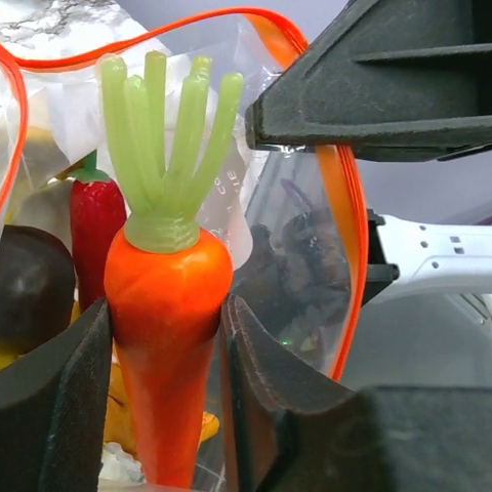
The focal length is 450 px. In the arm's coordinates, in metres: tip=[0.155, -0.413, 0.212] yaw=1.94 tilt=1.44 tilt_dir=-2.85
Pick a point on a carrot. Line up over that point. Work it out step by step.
Carrot: pixel (166, 292)
Going straight down, the gripper lands at: (167, 306)
Offset right in the image: about -0.014 m
Offset up in the image: about -0.008 m (measured parallel to the ground, though from here the point appears above the landing spot)
Image right, in the arm's axes = (cos(yaw), sin(yaw)) = (cos(1.94), sin(1.94)) = (-0.361, 0.933)
Image up, in the arm's axes = (-sin(yaw), cos(yaw)) = (-0.933, -0.361)
Move = offset right * image right + offset up * image up = -0.014 * (-0.361, 0.933) + (-0.008) * (-0.933, -0.361) = (0.013, -0.010) m
Target = tip + move = (0.155, -0.413) + (0.013, -0.010) = (0.168, -0.423) m
Length of the move = sqrt(0.013^2 + (-0.010)^2) = 0.016 m
Lined up already (within 0.02 m)? 0.016 < 0.02, so yes
